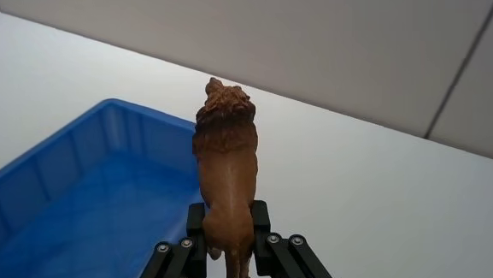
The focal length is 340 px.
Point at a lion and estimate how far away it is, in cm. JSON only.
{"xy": [225, 153], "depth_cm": 16.2}
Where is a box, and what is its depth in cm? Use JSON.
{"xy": [58, 169], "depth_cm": 35.0}
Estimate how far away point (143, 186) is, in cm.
38.4
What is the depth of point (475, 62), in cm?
41.4
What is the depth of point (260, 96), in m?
0.553
